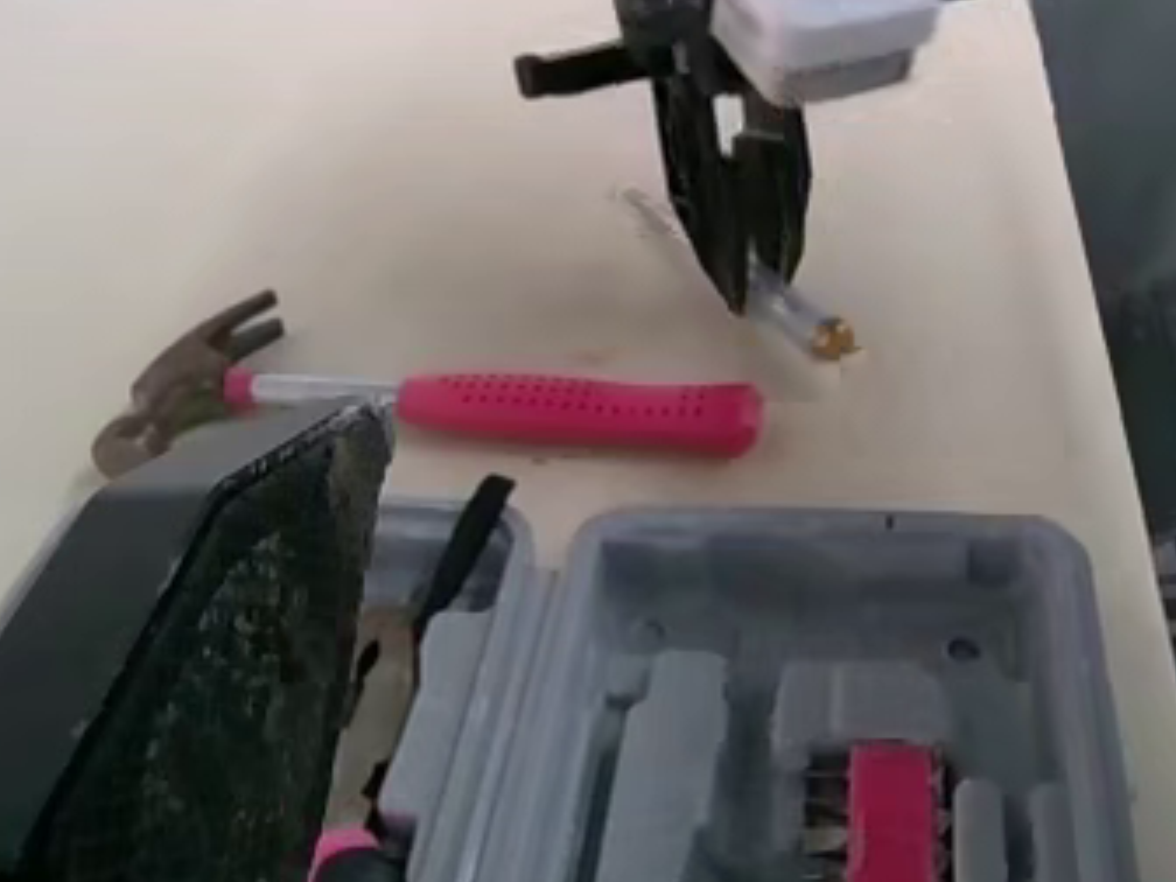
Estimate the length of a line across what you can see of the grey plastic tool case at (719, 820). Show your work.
Physical span ≈ 13.3 cm
Opposite edges: (414, 820), (1128, 820)
Span in pixels = 1128 - 414 = 714 px
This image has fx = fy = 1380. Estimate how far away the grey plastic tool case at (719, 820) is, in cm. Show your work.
Depth = focal length · physical span / span in pixels = 1380 · 13.3 / 714 = 25.7 cm
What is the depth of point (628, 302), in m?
0.418
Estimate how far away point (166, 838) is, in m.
0.065
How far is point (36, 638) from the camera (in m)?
0.064
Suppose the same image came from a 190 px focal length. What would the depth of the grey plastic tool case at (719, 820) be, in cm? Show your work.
Depth = focal length · physical span / span in pixels = 190 · 13.3 / 714 = 3.5 cm
